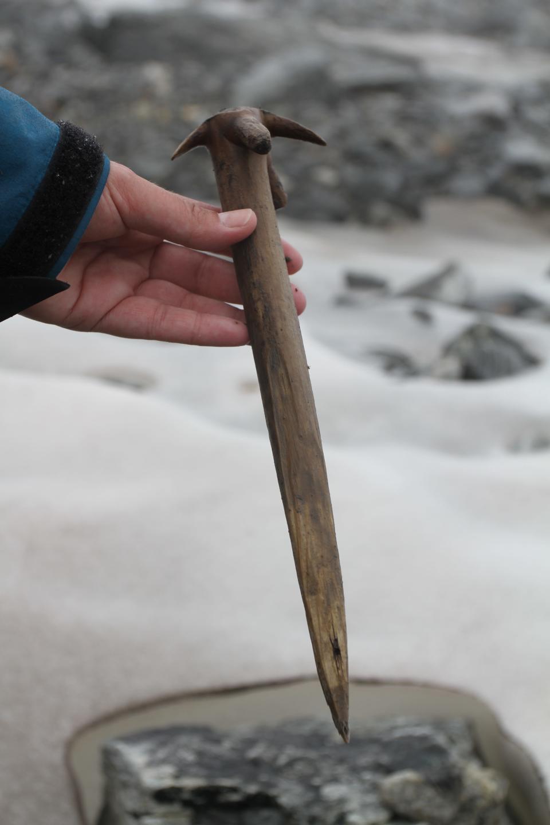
The straight-line distance between the long wooden shaft at pixel (287, 411) and the point at (34, 595) is 42.9 centimetres.
Comparing how far the point at (34, 595) and the forked top of tool at pixel (251, 138) are from the camera, the nearer is the forked top of tool at pixel (251, 138).
Of the point at (455, 582) and the long wooden shaft at pixel (287, 411), the camera is farther from the point at (455, 582).
Of the point at (78, 629) and the point at (237, 156), the lower depth value goes to the point at (237, 156).
A straight line from the forked top of tool at pixel (251, 138) to the point at (455, 582) would be 51.2 centimetres long.
